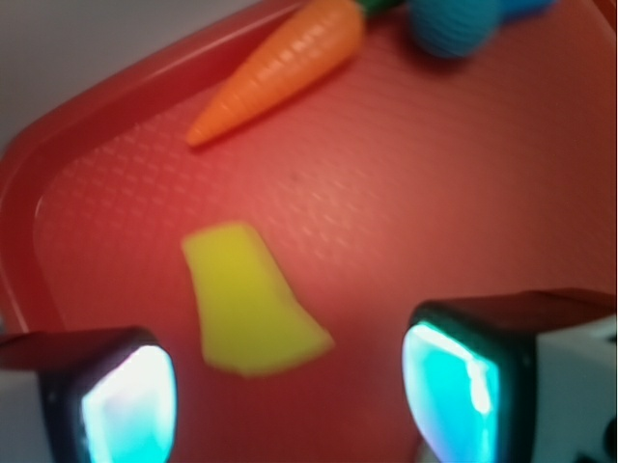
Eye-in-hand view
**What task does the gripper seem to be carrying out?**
Reaching for an item on a tray

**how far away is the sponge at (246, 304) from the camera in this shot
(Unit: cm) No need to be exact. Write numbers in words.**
eleven centimetres

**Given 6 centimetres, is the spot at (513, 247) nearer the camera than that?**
no

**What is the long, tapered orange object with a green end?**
A carrot, probably a toy

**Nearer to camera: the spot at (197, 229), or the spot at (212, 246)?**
the spot at (212, 246)

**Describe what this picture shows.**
A gripper with glowing blue-white fingertips hovers over a red tray holding a yellow wedge-like piece, an orange carrot and a blue textured ball.

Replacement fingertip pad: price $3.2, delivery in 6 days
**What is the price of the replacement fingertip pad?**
$3.2

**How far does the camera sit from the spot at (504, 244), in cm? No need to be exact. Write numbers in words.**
fifteen centimetres

